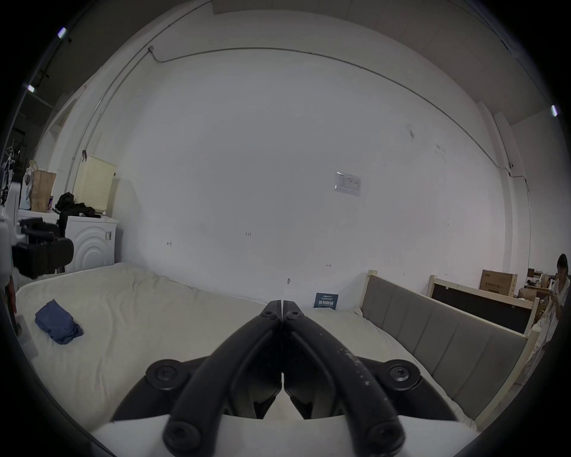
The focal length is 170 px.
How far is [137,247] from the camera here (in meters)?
1.120

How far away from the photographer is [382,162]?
125.3 centimetres

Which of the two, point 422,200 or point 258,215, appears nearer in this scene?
point 258,215

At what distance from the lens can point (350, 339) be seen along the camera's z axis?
71.3cm

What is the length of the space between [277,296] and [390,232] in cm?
103.9

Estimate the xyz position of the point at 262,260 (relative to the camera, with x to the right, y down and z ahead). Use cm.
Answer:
(-16.7, 22.0, 117.6)

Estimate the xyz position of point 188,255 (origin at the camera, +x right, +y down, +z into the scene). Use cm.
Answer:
(-74.4, 19.9, 114.6)

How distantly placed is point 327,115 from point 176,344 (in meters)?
1.808

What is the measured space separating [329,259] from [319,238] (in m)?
0.174

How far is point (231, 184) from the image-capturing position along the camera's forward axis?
46.62 inches

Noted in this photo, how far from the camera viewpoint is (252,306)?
1.001 metres

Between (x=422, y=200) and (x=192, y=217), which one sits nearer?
(x=192, y=217)

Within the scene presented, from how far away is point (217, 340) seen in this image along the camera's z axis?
0.571 metres

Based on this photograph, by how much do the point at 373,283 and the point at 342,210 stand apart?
1.893ft

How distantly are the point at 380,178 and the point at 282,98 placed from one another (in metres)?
1.117

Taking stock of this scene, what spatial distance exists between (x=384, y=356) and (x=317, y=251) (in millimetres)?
814

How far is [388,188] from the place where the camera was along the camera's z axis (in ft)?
4.097

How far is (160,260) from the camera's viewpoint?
44.45 inches

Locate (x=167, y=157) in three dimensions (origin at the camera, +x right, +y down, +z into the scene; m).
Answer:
(-1.038, -0.632, 1.162)

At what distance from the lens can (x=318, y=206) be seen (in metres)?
1.212
